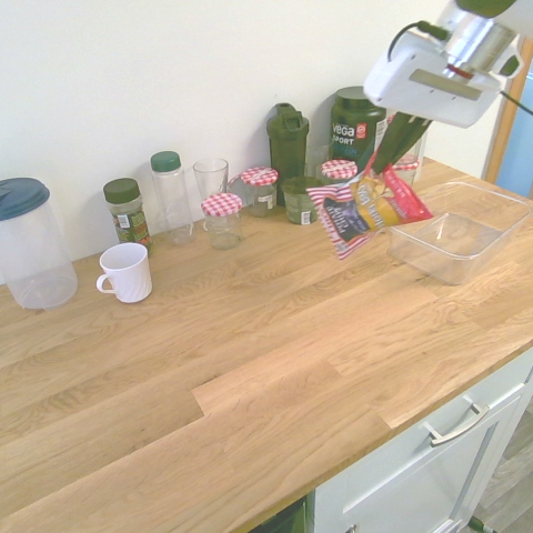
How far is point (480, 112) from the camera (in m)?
0.603
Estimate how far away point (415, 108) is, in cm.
55.4
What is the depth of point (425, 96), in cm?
54.5
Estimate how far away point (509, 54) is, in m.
0.518
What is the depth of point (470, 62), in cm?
50.2
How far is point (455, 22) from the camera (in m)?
0.490
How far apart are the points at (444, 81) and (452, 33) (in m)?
0.059
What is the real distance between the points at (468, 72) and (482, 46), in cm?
3.8
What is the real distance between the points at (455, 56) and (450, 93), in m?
0.062
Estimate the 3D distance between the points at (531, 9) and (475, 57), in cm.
12.0
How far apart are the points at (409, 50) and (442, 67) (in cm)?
6.0
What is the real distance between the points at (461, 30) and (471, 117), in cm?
14.7
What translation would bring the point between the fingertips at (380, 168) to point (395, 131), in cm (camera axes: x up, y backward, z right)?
3.9, 5.0, 0.7
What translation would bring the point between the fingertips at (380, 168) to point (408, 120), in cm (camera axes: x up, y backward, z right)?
4.7, 7.1, 1.6
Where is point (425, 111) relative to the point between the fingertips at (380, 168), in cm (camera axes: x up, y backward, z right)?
5.5, 8.1, 3.5
